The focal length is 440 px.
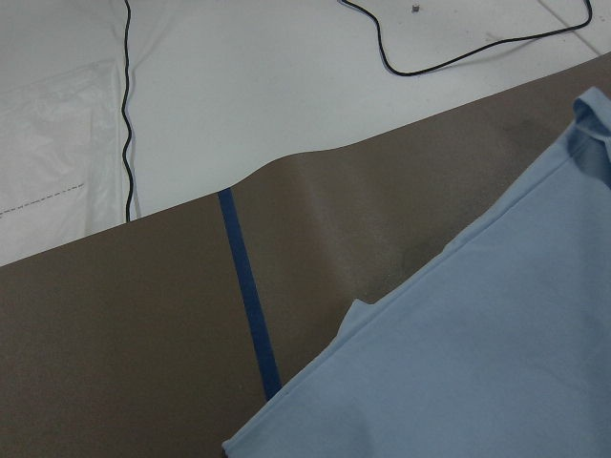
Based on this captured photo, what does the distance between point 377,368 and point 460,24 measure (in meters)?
0.475

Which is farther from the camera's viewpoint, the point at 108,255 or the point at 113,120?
the point at 113,120

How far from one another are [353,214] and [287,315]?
8.1cm

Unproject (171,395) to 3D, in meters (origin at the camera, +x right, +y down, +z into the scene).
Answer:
(-0.077, 0.094, 0.256)

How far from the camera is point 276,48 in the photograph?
0.579 metres

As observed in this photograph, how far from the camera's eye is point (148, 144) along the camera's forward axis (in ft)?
1.716

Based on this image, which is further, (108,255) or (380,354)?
(108,255)

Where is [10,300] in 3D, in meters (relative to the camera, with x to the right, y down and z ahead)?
(-0.207, 0.048, 0.311)

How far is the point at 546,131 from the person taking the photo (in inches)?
12.03

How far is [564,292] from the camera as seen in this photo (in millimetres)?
238

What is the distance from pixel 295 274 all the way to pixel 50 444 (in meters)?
0.171

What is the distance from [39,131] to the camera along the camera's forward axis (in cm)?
57.1

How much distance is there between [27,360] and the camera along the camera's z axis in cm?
28.4

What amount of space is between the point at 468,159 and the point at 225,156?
0.276m

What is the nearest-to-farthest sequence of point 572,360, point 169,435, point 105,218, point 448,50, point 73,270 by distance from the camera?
point 572,360 < point 169,435 < point 73,270 < point 105,218 < point 448,50

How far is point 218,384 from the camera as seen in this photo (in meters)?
0.254

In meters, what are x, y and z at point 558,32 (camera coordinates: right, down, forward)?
(0.289, -0.228, 0.506)

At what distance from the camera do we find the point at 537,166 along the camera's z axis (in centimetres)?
27.5

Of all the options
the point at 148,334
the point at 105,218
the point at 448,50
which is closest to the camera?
the point at 148,334

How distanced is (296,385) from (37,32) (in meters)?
0.741

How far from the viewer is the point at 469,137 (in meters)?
0.314

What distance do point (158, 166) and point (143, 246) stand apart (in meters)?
0.211

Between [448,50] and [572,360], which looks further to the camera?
[448,50]
